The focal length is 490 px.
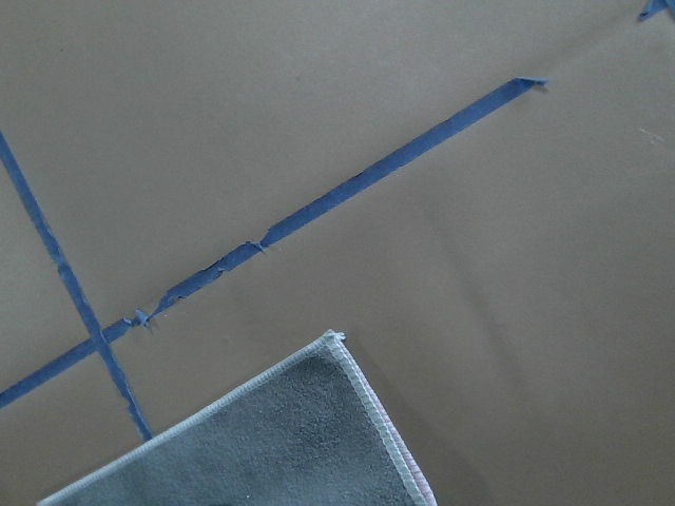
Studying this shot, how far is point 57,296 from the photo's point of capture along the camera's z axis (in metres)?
0.34

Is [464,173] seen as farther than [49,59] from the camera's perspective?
No

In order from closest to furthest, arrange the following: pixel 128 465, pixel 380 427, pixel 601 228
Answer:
1. pixel 601 228
2. pixel 380 427
3. pixel 128 465

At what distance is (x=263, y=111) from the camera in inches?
12.09

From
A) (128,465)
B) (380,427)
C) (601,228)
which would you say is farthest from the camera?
(128,465)

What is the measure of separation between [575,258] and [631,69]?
108mm

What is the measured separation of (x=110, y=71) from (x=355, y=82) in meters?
0.17

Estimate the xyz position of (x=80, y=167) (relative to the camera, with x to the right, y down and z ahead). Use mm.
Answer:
(-176, -58, 333)

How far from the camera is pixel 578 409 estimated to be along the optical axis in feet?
0.89

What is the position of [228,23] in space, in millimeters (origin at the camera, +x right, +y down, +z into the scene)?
(-71, -146, 312)

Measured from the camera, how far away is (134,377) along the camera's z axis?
32.4cm

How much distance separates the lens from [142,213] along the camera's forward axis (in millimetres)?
323

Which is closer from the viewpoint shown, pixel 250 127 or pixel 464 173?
pixel 464 173

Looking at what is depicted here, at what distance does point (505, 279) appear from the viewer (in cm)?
27.9

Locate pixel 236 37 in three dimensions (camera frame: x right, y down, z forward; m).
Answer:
(-0.065, -0.137, 0.311)

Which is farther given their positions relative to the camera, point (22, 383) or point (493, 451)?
point (22, 383)

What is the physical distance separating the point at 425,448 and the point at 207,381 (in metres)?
0.14

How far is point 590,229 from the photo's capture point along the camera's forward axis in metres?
0.27

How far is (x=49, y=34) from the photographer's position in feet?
1.11

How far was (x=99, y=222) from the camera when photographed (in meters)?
0.33

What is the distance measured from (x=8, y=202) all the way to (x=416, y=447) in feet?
1.05

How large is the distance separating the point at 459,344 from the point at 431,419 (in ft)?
0.15

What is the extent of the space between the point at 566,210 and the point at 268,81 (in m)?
0.19
